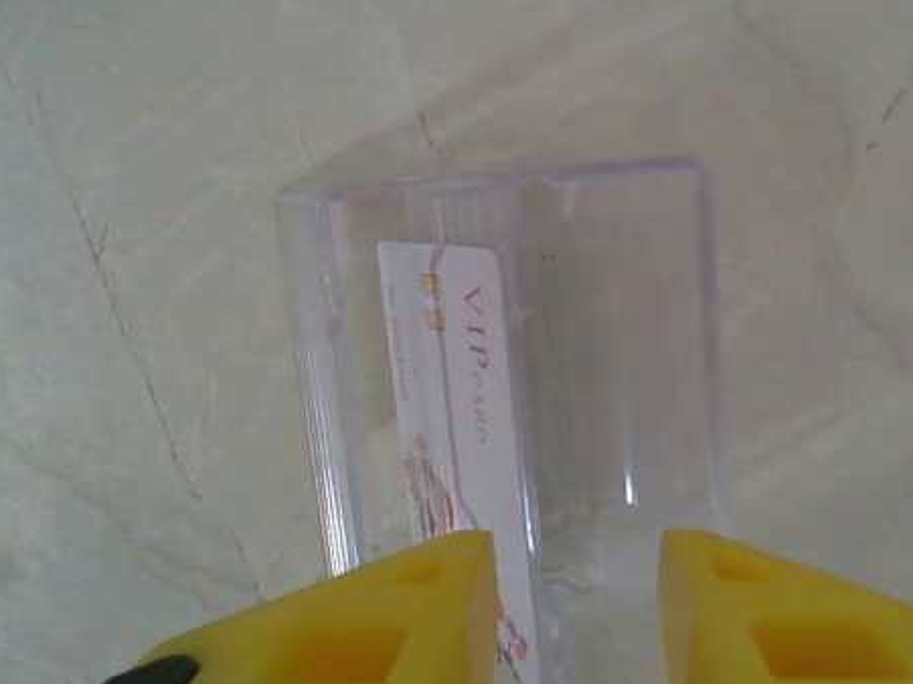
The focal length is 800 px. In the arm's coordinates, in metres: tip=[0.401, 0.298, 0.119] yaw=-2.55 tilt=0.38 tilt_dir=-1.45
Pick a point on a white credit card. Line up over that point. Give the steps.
White credit card: at (434, 397)
Spot straight below the gripper: (522, 431)
Offset right in the image: about -0.016 m
Offset up in the image: about -0.004 m
Image right, in the arm's axes = (cos(yaw), sin(yaw)) = (cos(-2.55), sin(-2.55)) = (-0.830, -0.558)
Image up, in the arm's axes = (-sin(yaw), cos(yaw)) = (0.558, -0.830)
Move = offset right * image right + offset up * image up = -0.016 * (-0.830, -0.558) + (-0.004) * (0.558, -0.830) = (0.011, 0.012) m
Goal = tip + move = (0.401, 0.298) + (0.011, 0.012) = (0.412, 0.310) m
Length of the move = sqrt(0.011^2 + 0.012^2) = 0.016 m
Lined up before moving (within 0.02 m)? 0.016 < 0.02, so yes
